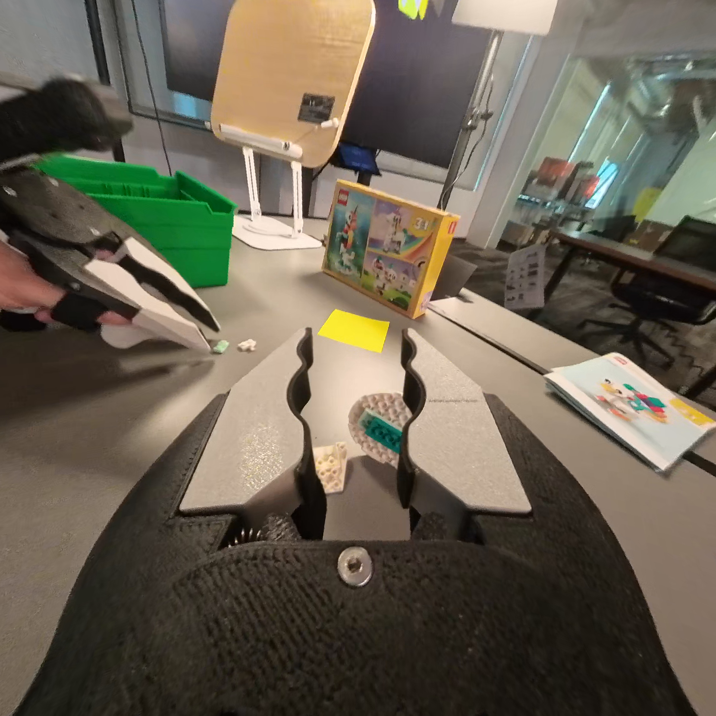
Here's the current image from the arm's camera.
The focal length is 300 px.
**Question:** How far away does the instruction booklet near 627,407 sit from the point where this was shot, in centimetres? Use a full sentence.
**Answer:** The depth of the instruction booklet near 627,407 is 33.5cm.

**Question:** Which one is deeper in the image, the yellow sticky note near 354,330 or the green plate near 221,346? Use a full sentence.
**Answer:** Seen from the camera, of the green plate near 221,346 and the yellow sticky note near 354,330 the further one is the yellow sticky note.

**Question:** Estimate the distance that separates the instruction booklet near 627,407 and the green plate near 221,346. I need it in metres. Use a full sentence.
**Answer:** The distance separating the instruction booklet near 627,407 and the green plate near 221,346 is roughly 0.441m.

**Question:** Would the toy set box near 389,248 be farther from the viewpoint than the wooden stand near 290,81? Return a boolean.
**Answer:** false

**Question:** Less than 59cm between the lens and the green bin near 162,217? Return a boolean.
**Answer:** true

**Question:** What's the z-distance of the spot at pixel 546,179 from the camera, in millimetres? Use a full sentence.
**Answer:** The range from the camera to the spot at pixel 546,179 is 4820mm.

